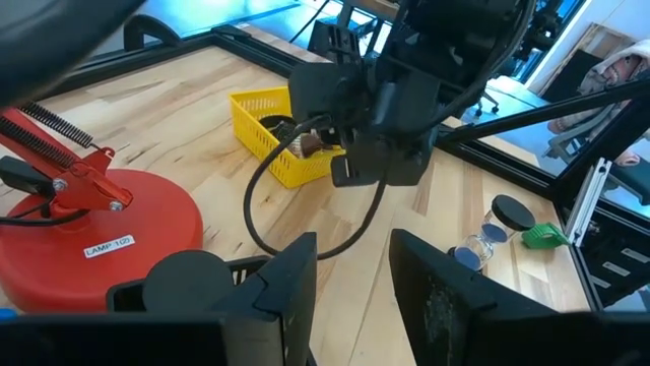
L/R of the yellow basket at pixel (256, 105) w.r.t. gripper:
left
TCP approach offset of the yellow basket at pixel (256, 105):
37.8 cm
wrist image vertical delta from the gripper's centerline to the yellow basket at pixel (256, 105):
up: 0.4 cm
